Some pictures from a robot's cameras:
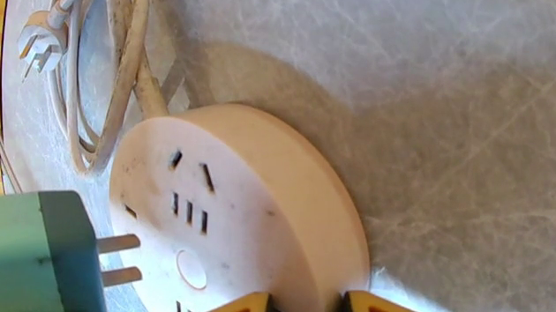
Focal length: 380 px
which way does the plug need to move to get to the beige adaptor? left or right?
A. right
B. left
A
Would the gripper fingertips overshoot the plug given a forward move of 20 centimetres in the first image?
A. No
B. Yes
B
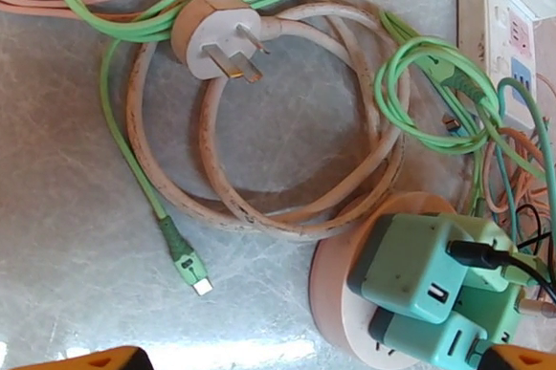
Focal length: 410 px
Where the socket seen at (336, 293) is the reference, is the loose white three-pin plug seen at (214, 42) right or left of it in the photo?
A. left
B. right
A
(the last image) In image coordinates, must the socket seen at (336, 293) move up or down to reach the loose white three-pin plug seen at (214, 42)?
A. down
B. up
B
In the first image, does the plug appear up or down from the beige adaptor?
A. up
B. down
A
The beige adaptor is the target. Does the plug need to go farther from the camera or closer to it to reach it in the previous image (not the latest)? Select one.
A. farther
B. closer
B
